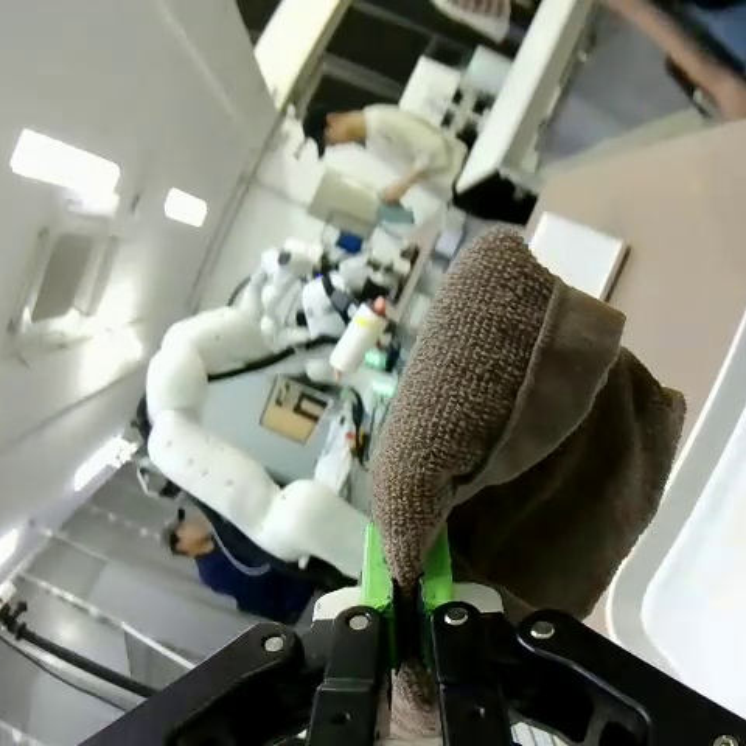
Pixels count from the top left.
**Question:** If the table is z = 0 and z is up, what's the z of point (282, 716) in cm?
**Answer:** ~28.0 cm

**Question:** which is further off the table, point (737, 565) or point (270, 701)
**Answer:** point (270, 701)

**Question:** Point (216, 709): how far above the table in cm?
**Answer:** ~29.3 cm

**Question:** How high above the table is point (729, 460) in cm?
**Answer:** ~0.0 cm

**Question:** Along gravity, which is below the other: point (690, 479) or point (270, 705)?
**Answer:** point (690, 479)

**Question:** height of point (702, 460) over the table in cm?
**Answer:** ~1.7 cm

